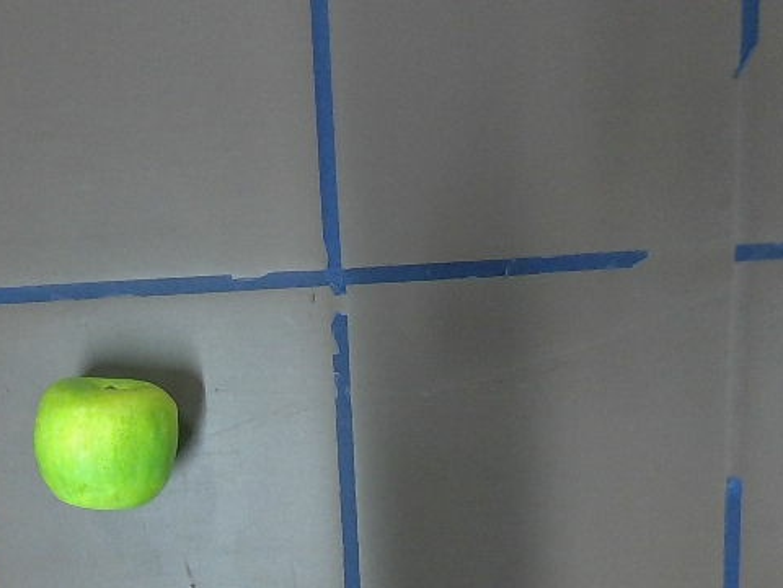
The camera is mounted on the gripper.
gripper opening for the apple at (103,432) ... 7.5 cm.
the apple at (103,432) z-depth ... 39.8 cm.
